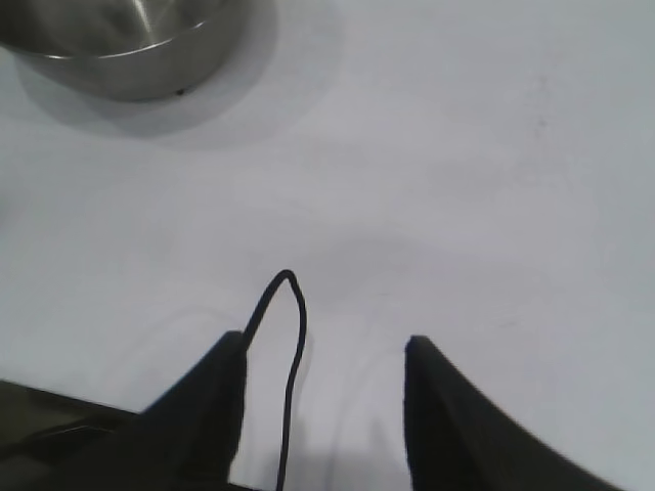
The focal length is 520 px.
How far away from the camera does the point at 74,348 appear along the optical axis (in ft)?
0.931

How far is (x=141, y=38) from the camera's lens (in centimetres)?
39.6

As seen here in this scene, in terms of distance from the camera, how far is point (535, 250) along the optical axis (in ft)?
1.030

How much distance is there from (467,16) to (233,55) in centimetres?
17.4

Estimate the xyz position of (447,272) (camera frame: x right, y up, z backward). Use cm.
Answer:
(6.8, -2.2, -30.7)

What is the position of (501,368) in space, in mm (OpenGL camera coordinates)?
(92, -72, -284)

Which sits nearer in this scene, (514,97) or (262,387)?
(262,387)

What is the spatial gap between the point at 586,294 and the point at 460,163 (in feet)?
0.355

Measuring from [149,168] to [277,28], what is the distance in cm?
14.2

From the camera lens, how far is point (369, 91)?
0.361 meters

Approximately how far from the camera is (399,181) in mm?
332

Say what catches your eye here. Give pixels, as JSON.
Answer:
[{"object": "bowl", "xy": [123, 51]}]

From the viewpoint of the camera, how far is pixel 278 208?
32.2 centimetres

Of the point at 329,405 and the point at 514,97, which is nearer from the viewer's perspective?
the point at 329,405

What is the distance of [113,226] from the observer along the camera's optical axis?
31.4 cm

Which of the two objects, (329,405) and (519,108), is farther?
(519,108)

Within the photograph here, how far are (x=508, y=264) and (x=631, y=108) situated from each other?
0.500 ft

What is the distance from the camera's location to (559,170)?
1.109ft
